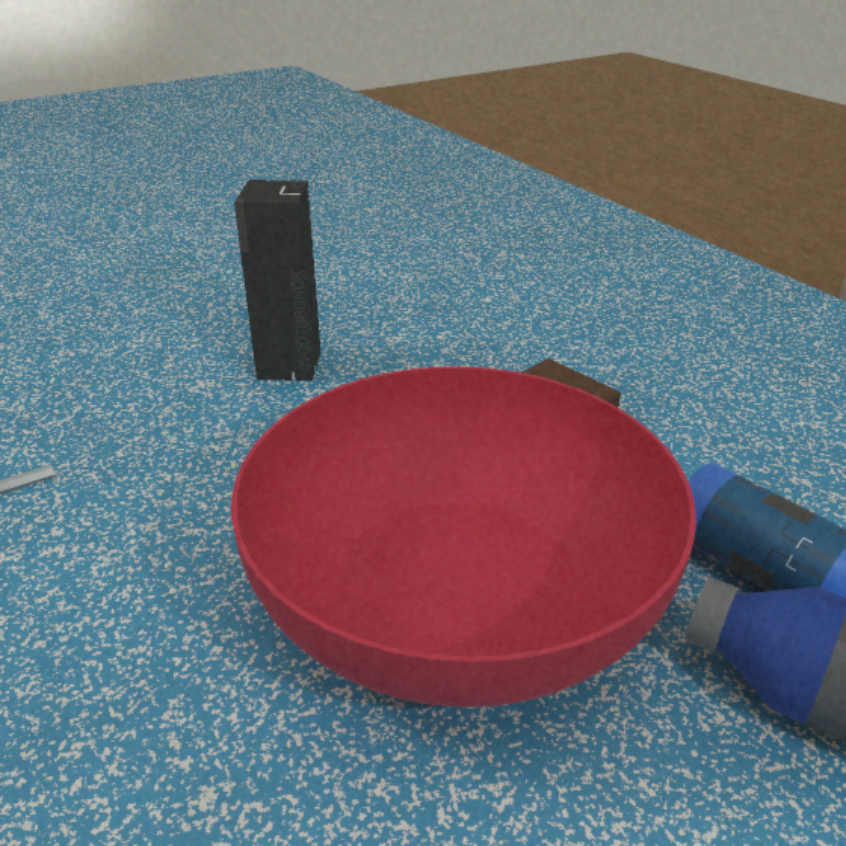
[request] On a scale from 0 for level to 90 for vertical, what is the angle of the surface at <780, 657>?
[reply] 63°
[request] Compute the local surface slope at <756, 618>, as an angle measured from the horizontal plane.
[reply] 40°
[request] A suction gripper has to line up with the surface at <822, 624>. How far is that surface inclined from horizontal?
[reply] 18°
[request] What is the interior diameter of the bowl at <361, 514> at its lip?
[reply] 20.3 centimetres
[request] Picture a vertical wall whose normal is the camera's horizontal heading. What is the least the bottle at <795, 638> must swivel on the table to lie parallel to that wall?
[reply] 33°
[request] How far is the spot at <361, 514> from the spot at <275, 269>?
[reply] 17.9 centimetres
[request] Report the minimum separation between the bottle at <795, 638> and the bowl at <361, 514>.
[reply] 1.0 centimetres
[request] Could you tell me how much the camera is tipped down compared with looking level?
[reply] 34°
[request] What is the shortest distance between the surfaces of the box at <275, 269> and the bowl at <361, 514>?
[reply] 11.4 centimetres
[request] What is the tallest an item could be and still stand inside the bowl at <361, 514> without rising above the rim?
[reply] 6.4 centimetres
